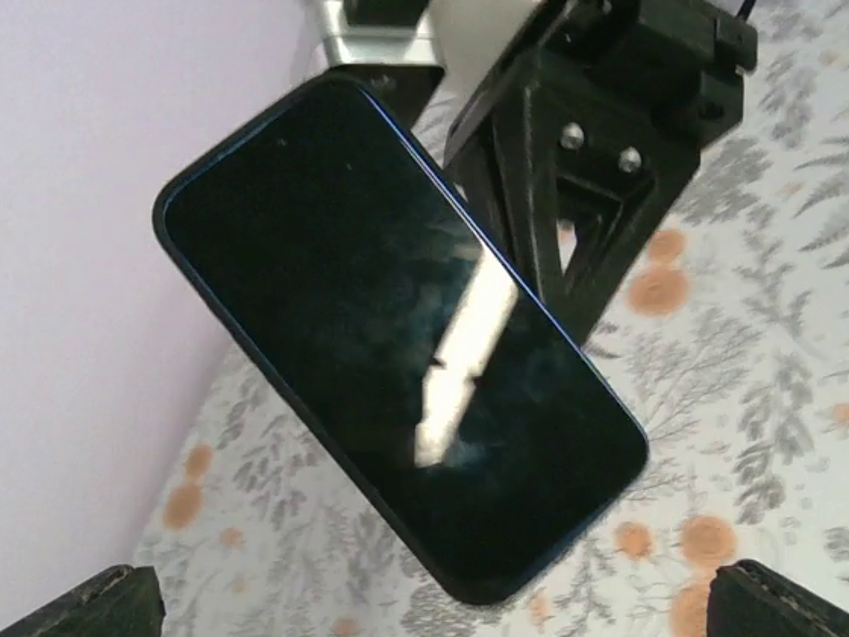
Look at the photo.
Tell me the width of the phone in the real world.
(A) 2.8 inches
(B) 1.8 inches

(A) 2.8 inches

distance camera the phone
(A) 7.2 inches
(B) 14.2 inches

(A) 7.2 inches

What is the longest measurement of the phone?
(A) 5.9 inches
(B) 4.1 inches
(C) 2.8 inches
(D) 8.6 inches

(A) 5.9 inches

